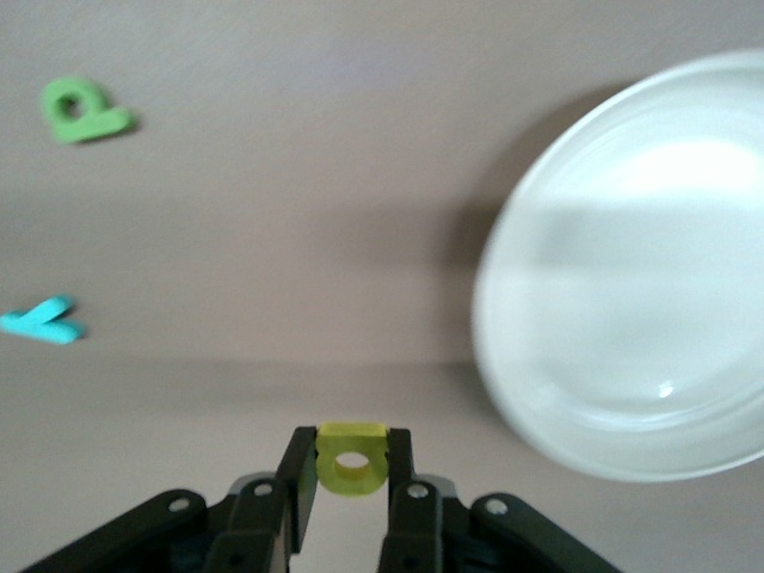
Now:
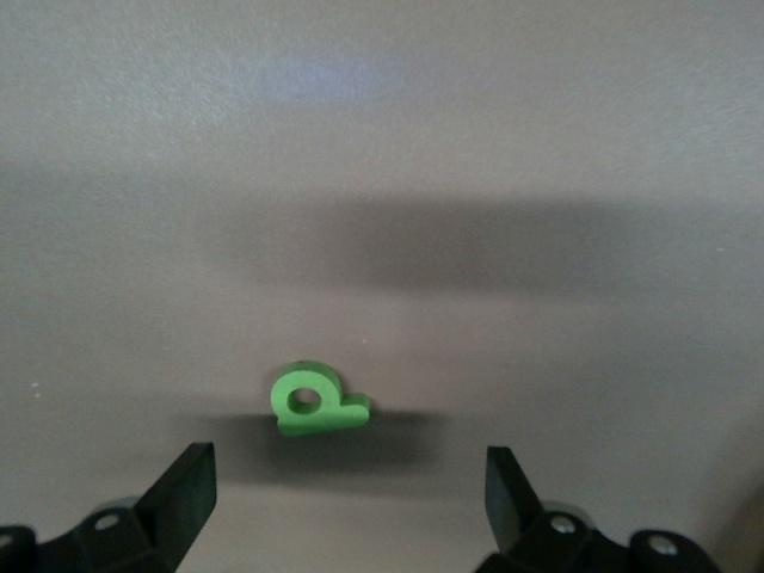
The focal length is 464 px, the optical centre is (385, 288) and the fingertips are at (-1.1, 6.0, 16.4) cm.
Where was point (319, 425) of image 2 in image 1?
[84, 131]
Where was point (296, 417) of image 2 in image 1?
[64, 126]
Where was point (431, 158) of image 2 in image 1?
out of view
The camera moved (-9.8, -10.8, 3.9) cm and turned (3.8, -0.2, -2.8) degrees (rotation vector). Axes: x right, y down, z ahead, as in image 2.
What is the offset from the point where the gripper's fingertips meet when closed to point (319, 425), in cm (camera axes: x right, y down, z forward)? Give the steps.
In image 1: (84, 131)
Lens distortion: small
Without the rotation = (84, 131) rotated by (-3.8, 0.2, 2.8) degrees = (100, 151)
Shift in y = 151 - 425 = -274 px
Pixels from centre = 151 - 288 = -137 px
Depth = (focal length × move down - pixels from centre × move ahead) / shift = (464 × (-10.8) - (-137) × 3.9) / (-274) = (-5011.2 - (-534.3)) / (-274) = -4476.9 / (-274) = 16.3 cm
Right of the camera = (x - centre x) × depth / focal length = (319 - 385) × 16.3 / 464 = -2.3 cm
Down from the camera = (y - centre y) × depth / focal length = (425 - 288) × 16.3 / 464 = 4.8 cm
Offset = (right, down, depth) - fingertips = (-2.3, 4.8, 16.3) - (-1.1, 6.0, 16.4) = (-1.2, -1.2, -0.1) cm
Between the fingers? maybe
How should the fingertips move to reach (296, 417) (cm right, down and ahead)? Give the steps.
In image 1: (64, 126)
Lens distortion: small
Without the rotation = (64, 126) rotated by (-3.8, 0.2, 2.8) degrees = (81, 145)
Shift in y = 145 - 417 = -272 px
Pixels from centre = 145 - 288 = -143 px
Depth = (focal length × move down - pixels from centre × move ahead) / shift = (464 × (-10.8) - (-143) × 3.9) / (-272) = (-5011.2 - (-557.7)) / (-272) = -4453.5 / (-272) = 16.4 cm
Right of the camera = (x - centre x) × depth / focal length = (296 - 385) × 16.4 / 464 = -3.1 cm
Down from the camera = (y - centre y) × depth / focal length = (417 - 288) × 16.4 / 464 = 4.6 cm
Offset = (right, down, depth) - fingertips = (-3.1, 4.6, 16.4) - (-1.1, 6.0, 16.4) = (-2.0, -1.4, 0.0) cm
Between the fingers? maybe
